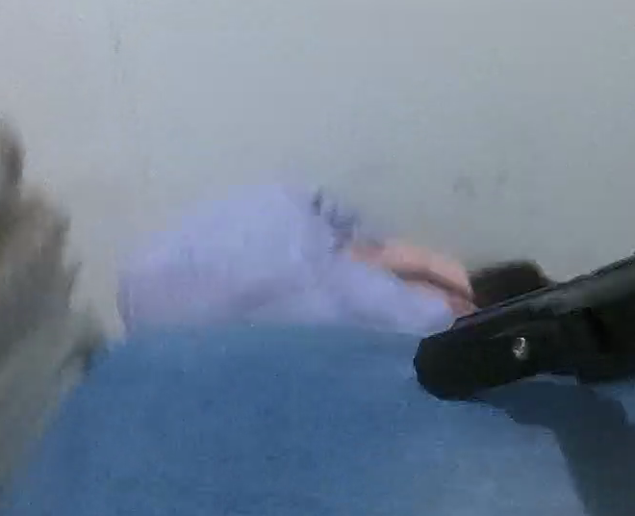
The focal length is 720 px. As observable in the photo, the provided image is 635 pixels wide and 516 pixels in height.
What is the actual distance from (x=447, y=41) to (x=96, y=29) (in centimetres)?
50.1

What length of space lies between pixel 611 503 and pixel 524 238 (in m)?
0.878

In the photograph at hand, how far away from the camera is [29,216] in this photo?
0.786 feet

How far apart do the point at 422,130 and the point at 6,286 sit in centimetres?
82.0

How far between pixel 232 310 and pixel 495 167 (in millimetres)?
560

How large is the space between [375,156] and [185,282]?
0.491 metres

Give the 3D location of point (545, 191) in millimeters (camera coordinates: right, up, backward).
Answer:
(317, 100, -969)

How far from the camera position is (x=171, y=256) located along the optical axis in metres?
0.608

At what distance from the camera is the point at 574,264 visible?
98.8 centimetres

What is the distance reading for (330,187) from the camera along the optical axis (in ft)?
3.340

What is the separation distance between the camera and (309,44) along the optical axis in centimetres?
96.7

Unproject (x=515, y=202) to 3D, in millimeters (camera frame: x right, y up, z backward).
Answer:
(275, 83, -980)

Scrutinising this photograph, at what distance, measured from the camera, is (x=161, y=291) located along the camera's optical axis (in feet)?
1.904

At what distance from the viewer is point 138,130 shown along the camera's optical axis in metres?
1.038

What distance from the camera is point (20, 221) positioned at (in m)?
0.233

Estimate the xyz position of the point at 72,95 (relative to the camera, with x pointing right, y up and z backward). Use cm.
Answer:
(-36.1, 25.7, -103.9)

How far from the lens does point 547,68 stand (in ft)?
3.032

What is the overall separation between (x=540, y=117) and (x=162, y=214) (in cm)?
56.6
